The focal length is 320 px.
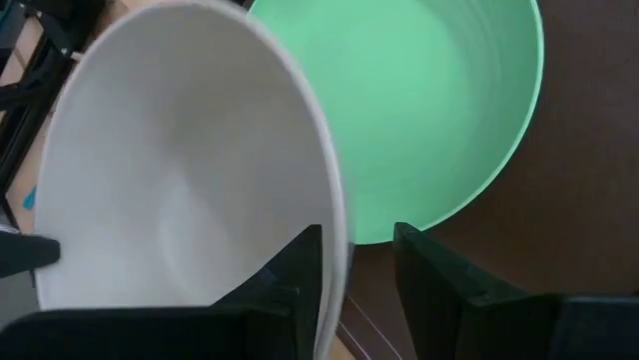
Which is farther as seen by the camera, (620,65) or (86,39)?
(86,39)

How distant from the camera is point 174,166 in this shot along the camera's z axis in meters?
0.18

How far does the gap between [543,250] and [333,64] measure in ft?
0.71

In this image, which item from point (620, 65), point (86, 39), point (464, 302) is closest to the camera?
point (464, 302)

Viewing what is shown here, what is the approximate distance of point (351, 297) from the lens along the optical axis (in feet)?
0.90

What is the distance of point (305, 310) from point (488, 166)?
0.593 feet

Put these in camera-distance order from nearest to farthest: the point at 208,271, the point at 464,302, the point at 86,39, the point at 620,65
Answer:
the point at 464,302 < the point at 208,271 < the point at 620,65 < the point at 86,39

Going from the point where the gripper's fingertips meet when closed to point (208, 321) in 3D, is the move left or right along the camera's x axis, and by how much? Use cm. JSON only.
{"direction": "left", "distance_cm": 2.3}

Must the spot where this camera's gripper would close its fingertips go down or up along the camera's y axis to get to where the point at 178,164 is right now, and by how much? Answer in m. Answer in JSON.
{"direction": "up", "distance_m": 0.028}

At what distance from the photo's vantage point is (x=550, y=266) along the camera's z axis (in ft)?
0.70

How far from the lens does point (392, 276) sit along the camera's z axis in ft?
0.86

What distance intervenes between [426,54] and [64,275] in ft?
0.90

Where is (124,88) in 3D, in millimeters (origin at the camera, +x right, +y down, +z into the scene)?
(-100, -46, 160)

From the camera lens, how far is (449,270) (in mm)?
70

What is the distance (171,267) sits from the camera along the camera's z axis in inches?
7.17

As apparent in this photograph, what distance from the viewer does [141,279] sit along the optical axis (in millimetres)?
178

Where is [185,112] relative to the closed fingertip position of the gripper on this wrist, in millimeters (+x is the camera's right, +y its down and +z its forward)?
(-84, -54, 61)

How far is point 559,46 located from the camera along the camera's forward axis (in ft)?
0.72

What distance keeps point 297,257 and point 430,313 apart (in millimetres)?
33

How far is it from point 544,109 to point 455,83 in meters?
0.06

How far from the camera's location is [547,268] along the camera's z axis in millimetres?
214

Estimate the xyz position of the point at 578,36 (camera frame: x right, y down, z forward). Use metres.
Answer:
(0.169, -0.096, 0.214)

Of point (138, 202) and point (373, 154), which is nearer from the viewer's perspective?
point (138, 202)

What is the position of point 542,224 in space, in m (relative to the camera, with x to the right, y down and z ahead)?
(0.147, 0.030, 0.217)

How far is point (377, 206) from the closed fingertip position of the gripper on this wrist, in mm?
154

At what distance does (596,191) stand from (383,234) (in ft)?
0.45
